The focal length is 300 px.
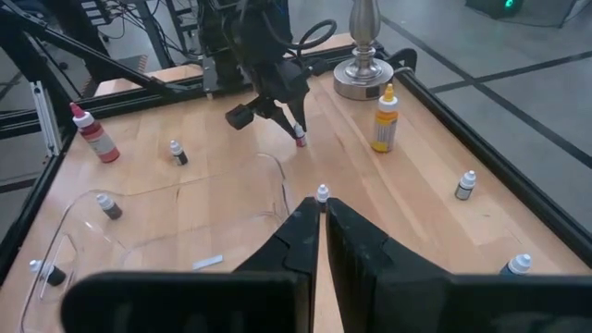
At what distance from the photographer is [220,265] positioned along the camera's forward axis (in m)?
0.379

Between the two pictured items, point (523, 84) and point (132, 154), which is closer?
point (132, 154)

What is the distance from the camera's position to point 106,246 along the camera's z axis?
1.371 feet

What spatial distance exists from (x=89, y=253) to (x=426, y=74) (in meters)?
2.590

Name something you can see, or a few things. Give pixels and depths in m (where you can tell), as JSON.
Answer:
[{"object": "pale-capped bottle", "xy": [322, 192]}, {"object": "yellow bottle", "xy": [386, 120], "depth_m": 0.457}]

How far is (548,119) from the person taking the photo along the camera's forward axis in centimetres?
186.8

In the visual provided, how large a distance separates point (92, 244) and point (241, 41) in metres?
0.351

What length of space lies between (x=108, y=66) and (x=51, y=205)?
0.939 ft

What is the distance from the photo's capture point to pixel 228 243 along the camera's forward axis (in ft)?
1.321

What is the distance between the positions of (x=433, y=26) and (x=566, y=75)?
135.8 centimetres

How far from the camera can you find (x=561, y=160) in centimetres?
161.0

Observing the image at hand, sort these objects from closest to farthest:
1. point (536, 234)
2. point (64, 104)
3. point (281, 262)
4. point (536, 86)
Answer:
point (281, 262) → point (536, 234) → point (64, 104) → point (536, 86)

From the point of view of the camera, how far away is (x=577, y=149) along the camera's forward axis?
5.440 ft

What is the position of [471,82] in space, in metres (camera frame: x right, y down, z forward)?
(1.344, -0.643, 2.282)

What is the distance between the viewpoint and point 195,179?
19.61 inches

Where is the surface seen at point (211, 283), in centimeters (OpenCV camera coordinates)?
(-1.0, 1.4, 3.5)

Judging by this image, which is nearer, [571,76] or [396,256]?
[396,256]

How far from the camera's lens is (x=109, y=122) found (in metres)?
0.655
